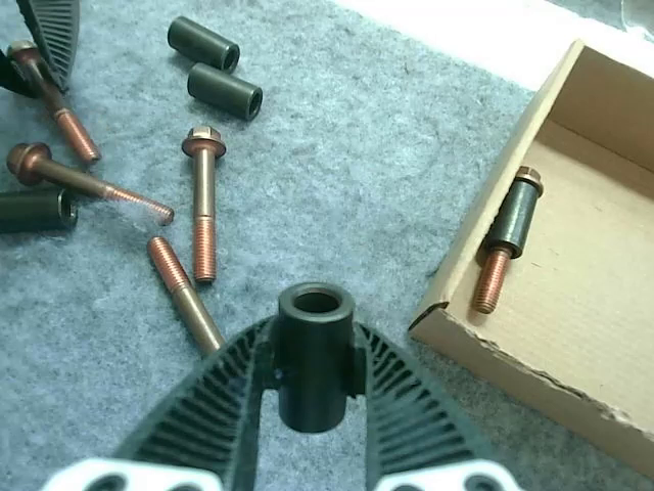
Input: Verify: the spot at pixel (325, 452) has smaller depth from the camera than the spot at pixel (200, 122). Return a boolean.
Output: true
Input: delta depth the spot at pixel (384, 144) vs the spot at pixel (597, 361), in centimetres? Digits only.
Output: 3.5
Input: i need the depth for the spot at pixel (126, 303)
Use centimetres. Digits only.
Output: 19.9
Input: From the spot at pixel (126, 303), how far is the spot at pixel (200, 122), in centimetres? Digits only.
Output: 9.8
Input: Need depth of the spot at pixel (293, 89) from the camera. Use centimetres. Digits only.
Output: 25.1
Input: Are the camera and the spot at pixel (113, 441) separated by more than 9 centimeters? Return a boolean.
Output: true
